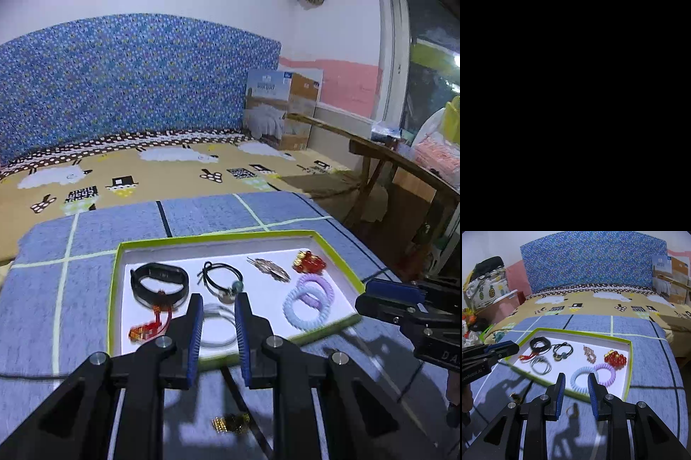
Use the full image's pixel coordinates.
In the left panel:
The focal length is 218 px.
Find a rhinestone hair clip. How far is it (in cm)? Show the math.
Location: (270, 269)
Opposite edges: (252, 258), (290, 280)
Apparent size = sqrt((290 - 252)^2 + (280 - 258)^2) = 44 px
Real size: about 5.7 cm
Distance = focal length * real size / apparent size = 218 * 5.7 / 44 = 28.2 cm
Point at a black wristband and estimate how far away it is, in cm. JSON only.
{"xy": [159, 283], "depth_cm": 24.1}
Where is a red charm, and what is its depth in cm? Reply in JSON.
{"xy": [150, 328], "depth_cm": 18.6}
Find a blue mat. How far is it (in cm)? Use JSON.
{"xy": [44, 283], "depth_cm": 20.8}
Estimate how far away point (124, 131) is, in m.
1.092
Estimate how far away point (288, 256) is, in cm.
30.5
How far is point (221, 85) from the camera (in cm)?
116.8
